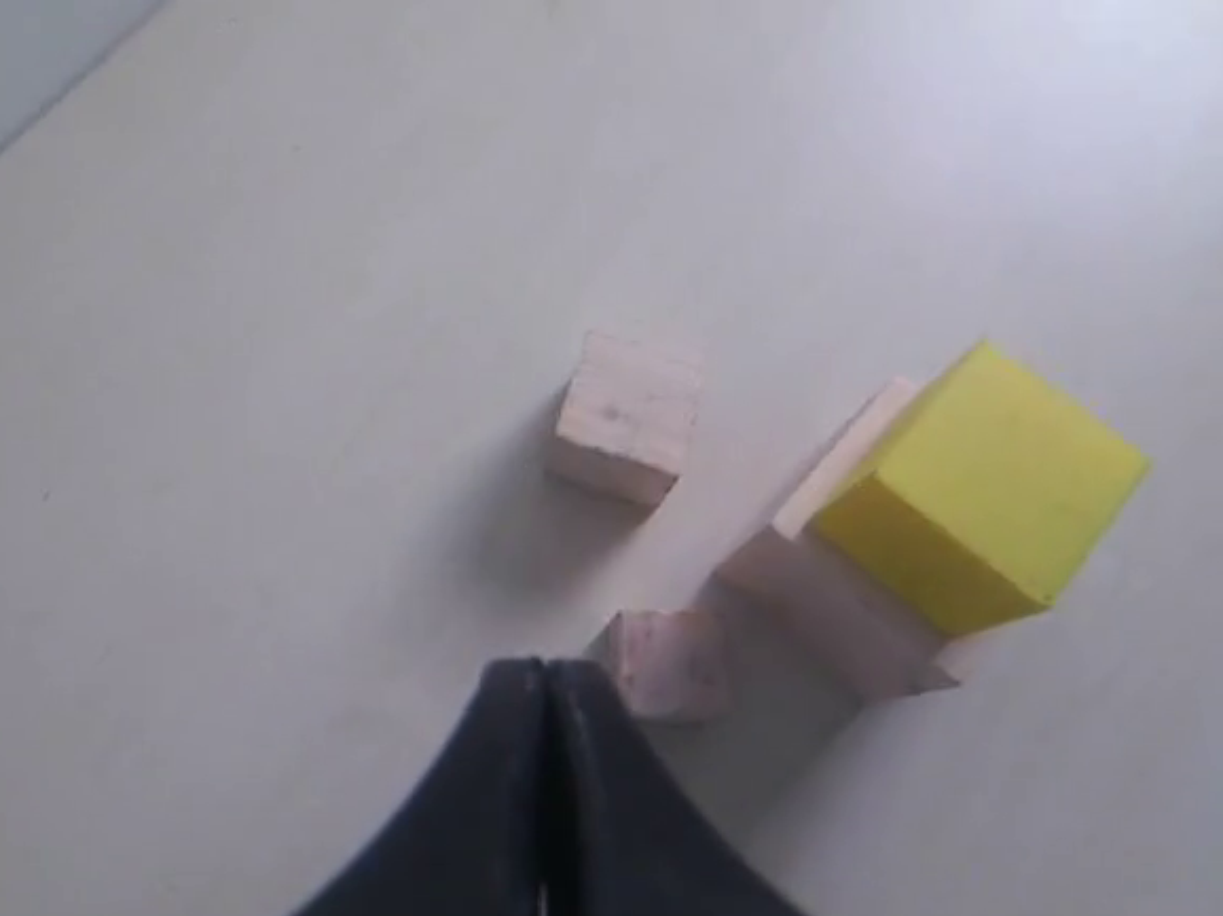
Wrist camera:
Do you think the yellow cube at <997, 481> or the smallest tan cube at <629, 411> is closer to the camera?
yellow cube
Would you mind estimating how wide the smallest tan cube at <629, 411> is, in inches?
2
